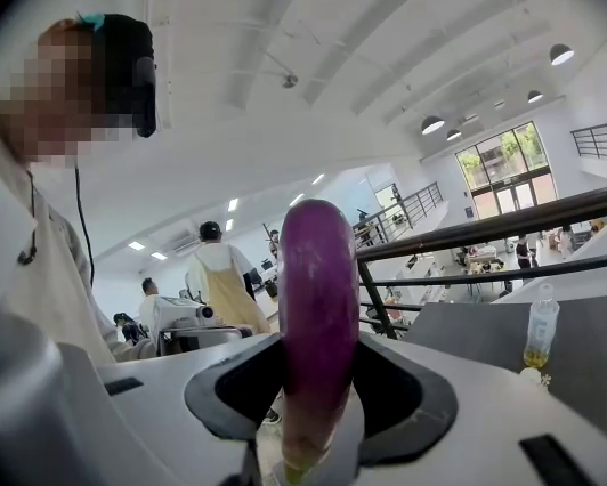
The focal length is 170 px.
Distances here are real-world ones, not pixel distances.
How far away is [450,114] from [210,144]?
21.191 feet

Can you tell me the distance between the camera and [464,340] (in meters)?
0.34

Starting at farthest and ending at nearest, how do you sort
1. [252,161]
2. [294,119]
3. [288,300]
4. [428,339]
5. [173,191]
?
[294,119] → [252,161] → [173,191] → [428,339] → [288,300]

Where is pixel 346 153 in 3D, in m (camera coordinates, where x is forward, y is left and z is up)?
(3.353, -0.871, 1.900)

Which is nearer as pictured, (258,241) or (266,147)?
(266,147)

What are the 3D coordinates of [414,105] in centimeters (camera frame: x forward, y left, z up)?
(340.1, -287.6, 376.9)

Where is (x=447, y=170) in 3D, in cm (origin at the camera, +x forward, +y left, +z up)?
(473.7, -507.9, 269.3)

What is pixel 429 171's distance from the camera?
5.22 m

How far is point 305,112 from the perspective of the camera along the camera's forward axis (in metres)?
3.00

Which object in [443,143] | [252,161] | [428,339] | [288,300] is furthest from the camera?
[443,143]

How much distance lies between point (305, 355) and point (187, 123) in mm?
3051

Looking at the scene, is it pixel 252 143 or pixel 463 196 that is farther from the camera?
pixel 463 196

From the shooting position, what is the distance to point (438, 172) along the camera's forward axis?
4998 mm

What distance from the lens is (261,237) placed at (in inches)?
263.18

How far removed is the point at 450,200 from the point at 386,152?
3.40 metres

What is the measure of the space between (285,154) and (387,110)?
10.779ft

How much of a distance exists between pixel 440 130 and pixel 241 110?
19.634 feet

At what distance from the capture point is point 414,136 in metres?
4.99

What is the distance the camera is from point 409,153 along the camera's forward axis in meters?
4.77

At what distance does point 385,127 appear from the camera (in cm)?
427.4

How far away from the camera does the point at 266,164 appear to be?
251.0 cm

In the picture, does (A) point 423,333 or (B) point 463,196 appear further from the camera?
(B) point 463,196

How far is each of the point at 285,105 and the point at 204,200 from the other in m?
2.29
